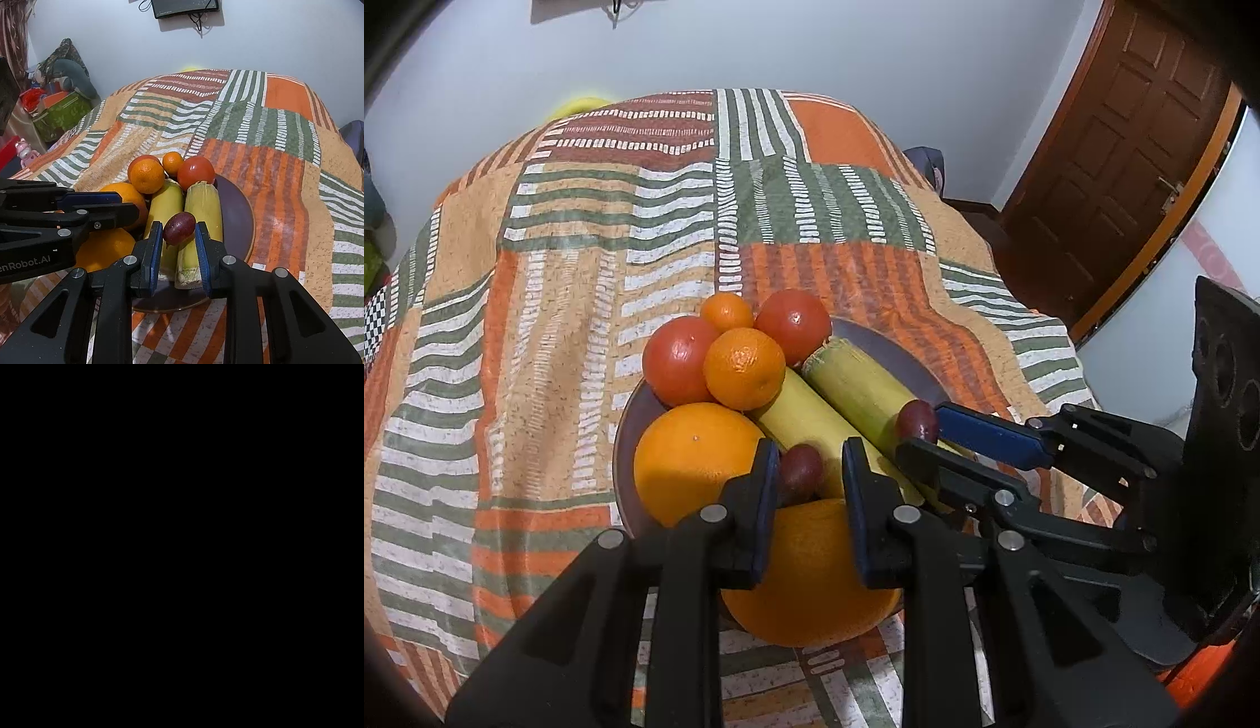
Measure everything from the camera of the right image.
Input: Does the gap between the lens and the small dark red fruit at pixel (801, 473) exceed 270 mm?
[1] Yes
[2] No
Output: 2
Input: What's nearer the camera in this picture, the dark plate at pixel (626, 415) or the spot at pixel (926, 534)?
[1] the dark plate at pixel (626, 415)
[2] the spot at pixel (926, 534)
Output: 2
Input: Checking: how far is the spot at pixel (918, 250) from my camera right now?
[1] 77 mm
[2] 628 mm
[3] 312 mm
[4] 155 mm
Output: 3
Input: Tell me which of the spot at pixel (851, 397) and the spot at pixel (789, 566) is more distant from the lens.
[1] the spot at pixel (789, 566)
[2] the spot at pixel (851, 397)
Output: 2
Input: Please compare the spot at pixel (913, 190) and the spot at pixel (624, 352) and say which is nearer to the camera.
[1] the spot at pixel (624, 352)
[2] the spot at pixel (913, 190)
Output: 1
